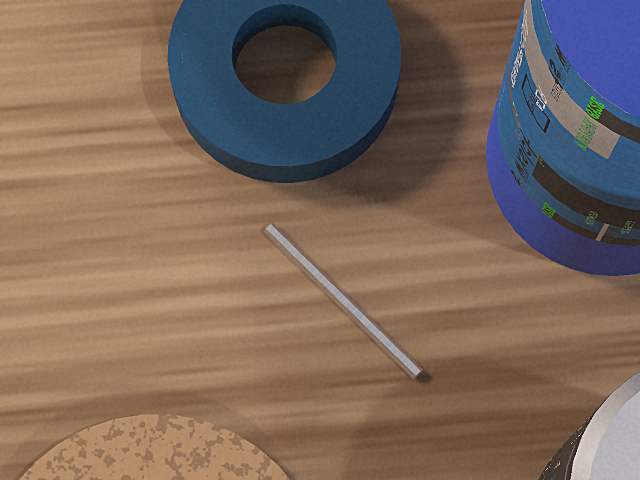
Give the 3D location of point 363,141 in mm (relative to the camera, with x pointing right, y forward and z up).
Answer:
(13, 574, 30)

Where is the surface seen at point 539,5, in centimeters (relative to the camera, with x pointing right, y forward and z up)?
(5.1, 44.3, 5.5)

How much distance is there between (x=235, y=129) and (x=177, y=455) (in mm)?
99

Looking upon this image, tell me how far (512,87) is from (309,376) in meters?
0.118

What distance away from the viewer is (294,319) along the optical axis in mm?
575

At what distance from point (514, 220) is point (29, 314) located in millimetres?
150

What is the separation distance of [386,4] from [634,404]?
0.174m

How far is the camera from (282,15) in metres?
0.588

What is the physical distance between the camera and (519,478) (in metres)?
0.563

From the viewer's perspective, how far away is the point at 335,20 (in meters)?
0.577

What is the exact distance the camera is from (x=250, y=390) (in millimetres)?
570

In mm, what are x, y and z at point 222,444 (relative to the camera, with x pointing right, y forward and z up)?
(-29, 562, -61)

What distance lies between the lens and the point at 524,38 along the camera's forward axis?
1.554 ft

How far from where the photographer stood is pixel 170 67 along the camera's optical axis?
1.882ft

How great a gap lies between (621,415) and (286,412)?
0.139m

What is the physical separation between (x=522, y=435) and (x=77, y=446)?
132 mm

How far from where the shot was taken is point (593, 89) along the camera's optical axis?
17.10 inches

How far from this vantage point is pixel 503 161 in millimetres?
549
